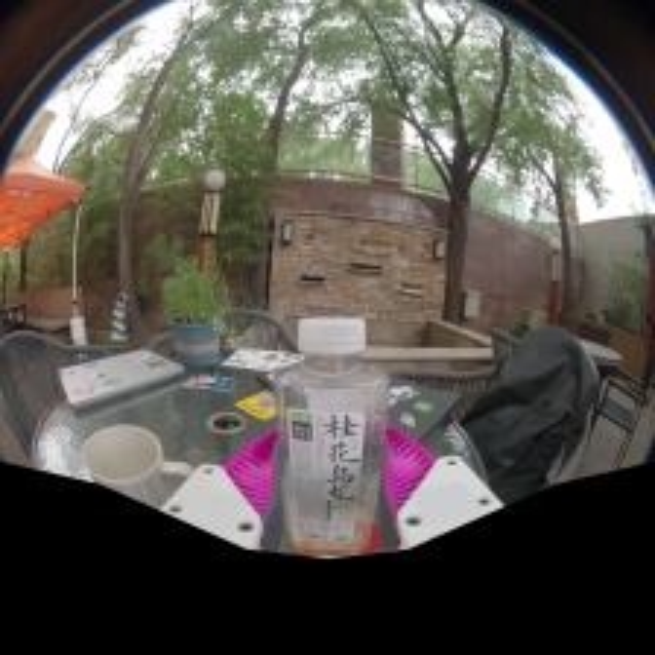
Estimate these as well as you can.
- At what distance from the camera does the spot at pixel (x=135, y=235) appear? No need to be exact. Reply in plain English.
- Looking through the camera, the spot at pixel (x=135, y=235) is about 2.22 m away.
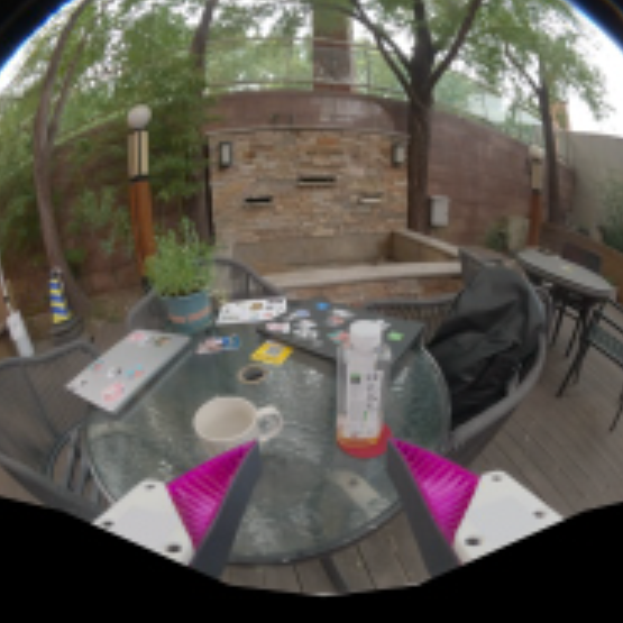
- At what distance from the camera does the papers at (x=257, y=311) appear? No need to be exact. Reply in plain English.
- Looking through the camera, the papers at (x=257, y=311) is about 0.80 m away.
